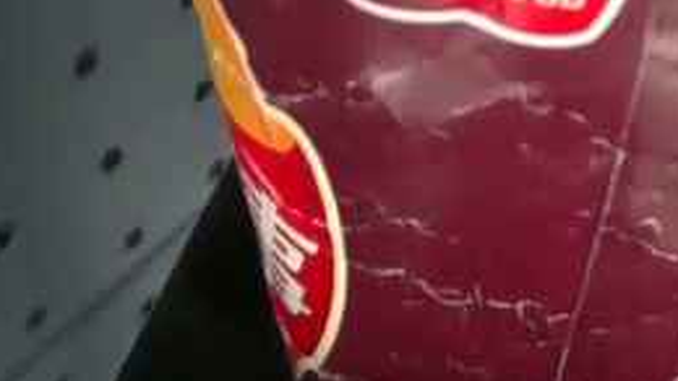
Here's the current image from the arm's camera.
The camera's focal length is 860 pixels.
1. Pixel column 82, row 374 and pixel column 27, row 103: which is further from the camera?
pixel column 82, row 374
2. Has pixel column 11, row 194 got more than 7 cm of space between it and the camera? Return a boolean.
true
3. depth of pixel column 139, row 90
16.1 cm
